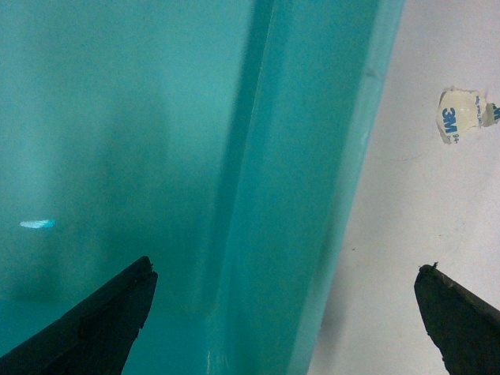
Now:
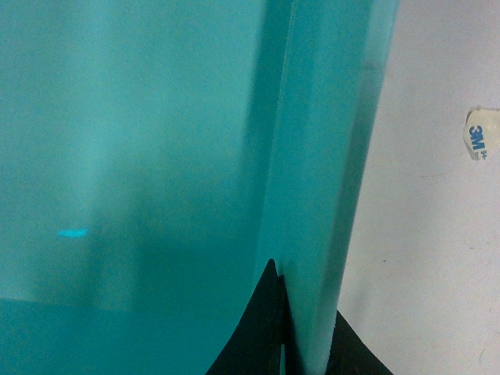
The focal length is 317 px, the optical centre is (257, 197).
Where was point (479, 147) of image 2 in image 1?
[451, 130]
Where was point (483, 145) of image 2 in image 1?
[455, 128]
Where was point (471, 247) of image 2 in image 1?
[440, 234]
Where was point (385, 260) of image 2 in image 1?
[353, 249]
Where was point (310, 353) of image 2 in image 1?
on the gripper
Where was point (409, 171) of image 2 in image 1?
[380, 154]
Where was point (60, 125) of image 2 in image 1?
out of view
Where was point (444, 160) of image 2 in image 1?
[416, 143]
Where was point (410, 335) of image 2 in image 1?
[377, 325]
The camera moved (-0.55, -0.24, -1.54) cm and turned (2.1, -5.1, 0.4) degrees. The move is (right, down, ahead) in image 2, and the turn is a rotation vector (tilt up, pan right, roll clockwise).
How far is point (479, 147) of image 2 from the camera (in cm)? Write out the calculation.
In image 1: (451, 130)
Lens distortion: small
Corrected for the turn = (451, 130) rotated by (-2.1, 5.1, -0.4) degrees = (490, 137)
Parallax in x = 490 − 479 = 11 px
Pixels from centre = 490 − 257 = 233 px
Depth = (focal length × move right − pixels from centre × move ahead) ÷ parallax = (317 × (-0.55) − 233 × (-1.54)) ÷ 11 = (-174.35 − (-358.82)) ÷ 11 = 184.47 ÷ 11 = 16.8 cm
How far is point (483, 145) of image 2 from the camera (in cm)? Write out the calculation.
In image 1: (455, 128)
Lens distortion: small
Corrected for the turn = (455, 128) rotated by (-2.1, 5.1, -0.4) degrees = (494, 135)
Parallax in x = 494 − 483 = 11 px
Pixels from centre = 494 − 257 = 237 px
Depth = (focal length × move right − pixels from centre × move ahead) ÷ parallax = (317 × (-0.55) − 237 × (-1.54)) ÷ 11 = (-174.35 − (-364.98)) ÷ 11 = 190.63 ÷ 11 = 17.3 cm
